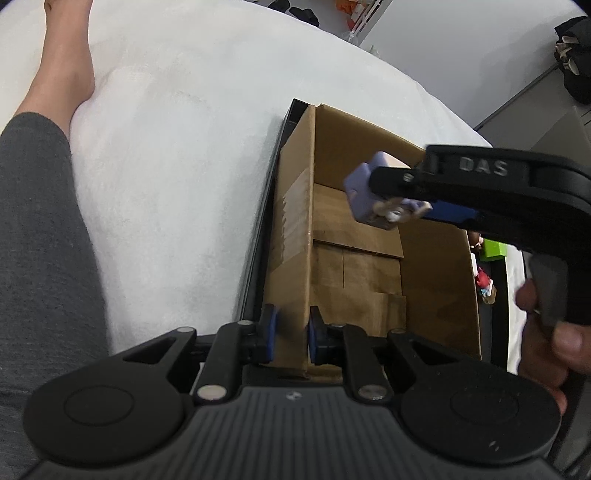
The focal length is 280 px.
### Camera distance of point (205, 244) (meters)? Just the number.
0.244

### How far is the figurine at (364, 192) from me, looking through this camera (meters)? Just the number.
0.158

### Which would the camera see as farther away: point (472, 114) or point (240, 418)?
point (472, 114)

